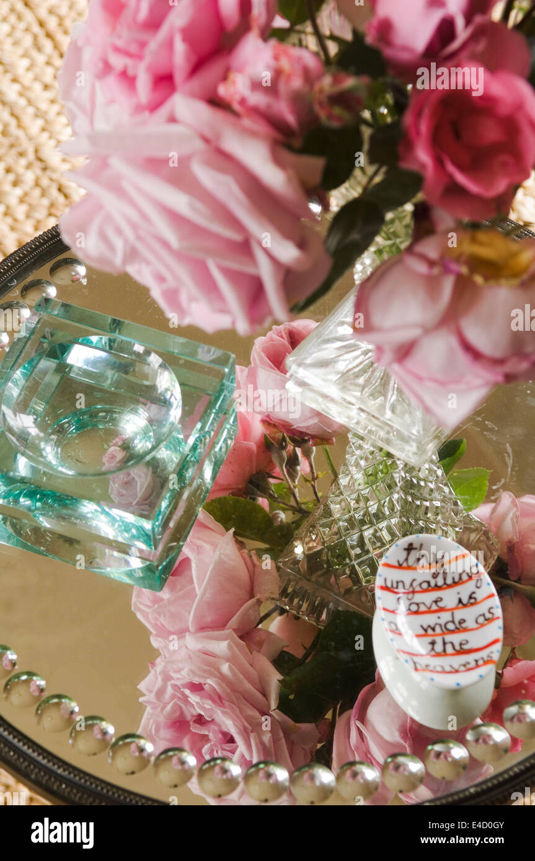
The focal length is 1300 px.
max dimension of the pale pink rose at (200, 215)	0.083 metres
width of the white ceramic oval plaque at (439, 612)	0.043 metres
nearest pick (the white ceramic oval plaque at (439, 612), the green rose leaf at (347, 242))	The green rose leaf
